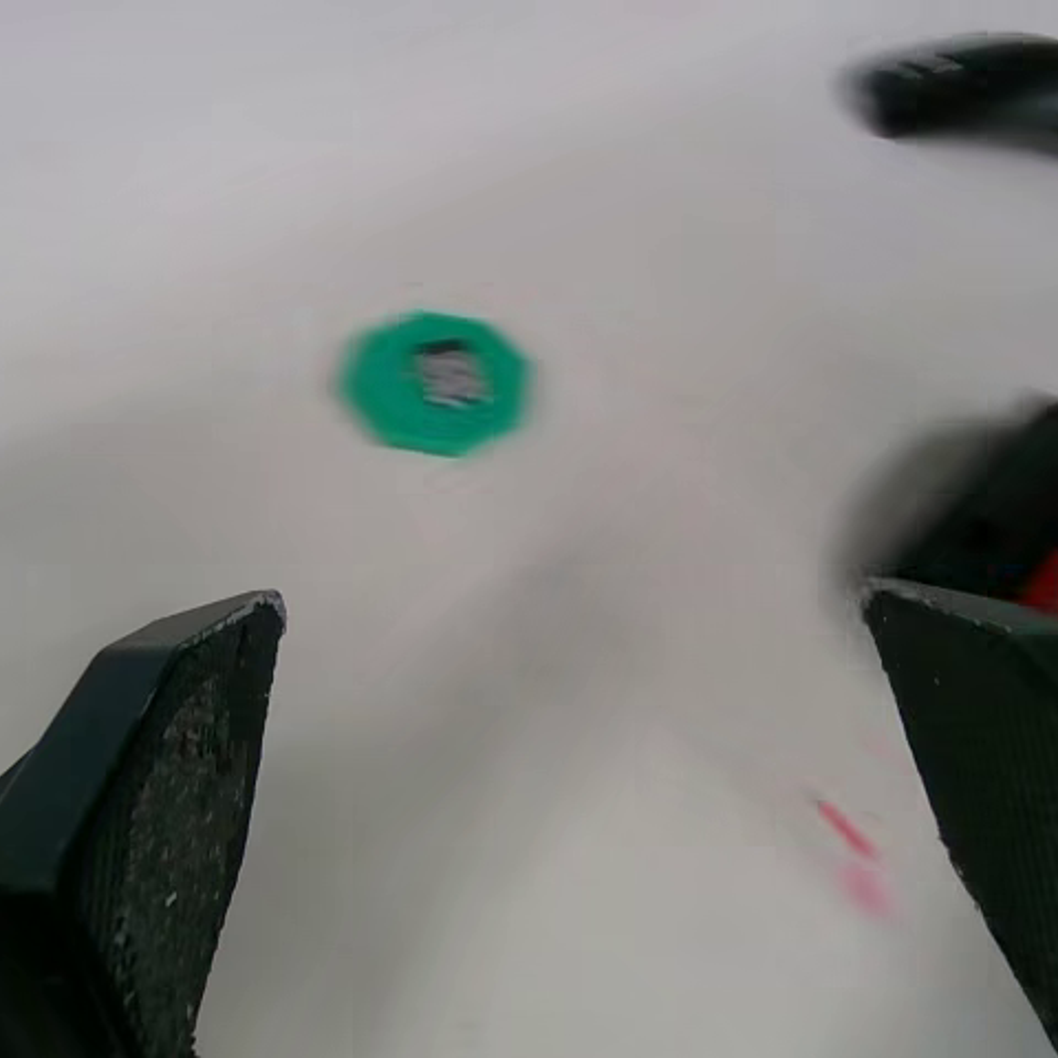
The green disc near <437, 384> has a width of 50 millimetres.
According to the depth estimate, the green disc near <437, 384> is 234 millimetres from the camera.
